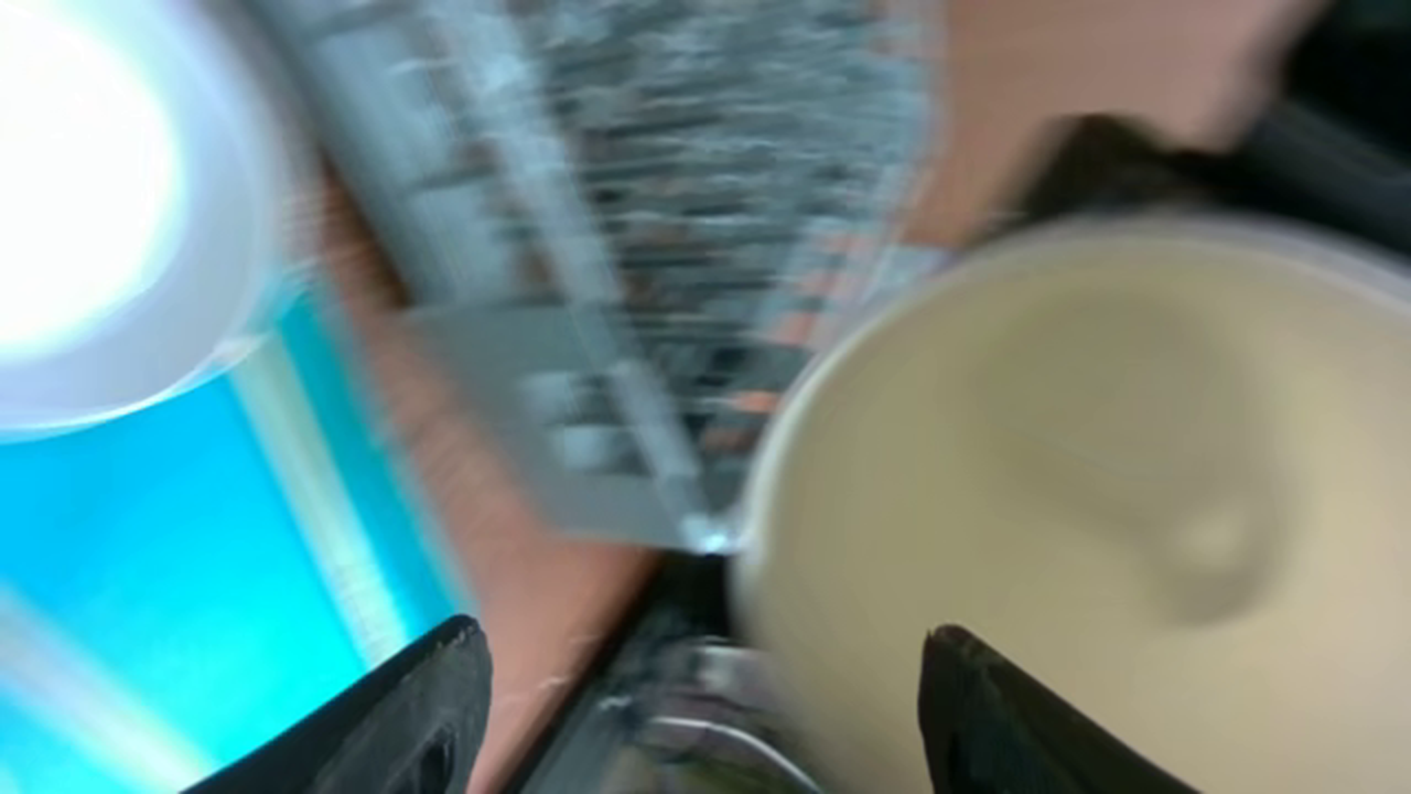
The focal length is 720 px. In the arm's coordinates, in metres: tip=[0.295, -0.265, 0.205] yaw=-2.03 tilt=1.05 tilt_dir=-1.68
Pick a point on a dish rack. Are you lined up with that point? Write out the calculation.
Dish rack: pixel (629, 164)
Where the gripper would land if lowered vertically: (72, 451)
Gap right in the image ~ 0.255 m
Gap up in the image ~ 0.117 m
Image right, in the arm's axes = (cos(yaw), sin(yaw)) = (cos(-2.03), sin(-2.03)) = (-0.443, -0.896)
Image up, in the arm's axes = (-sin(yaw), cos(yaw)) = (0.896, -0.443)
Move = gap right * image right + gap up * image up = 0.255 * (-0.443, -0.896) + 0.117 * (0.896, -0.443) = (-0.008, -0.280) m
Goal = tip + move = (0.295, -0.265) + (-0.008, -0.280) = (0.287, -0.545) m
Distance to move = sqrt((-0.008)**2 + (-0.280)**2) = 0.280 m
Lined up (within 0.02 m)? 0.280 >= 0.02, so no
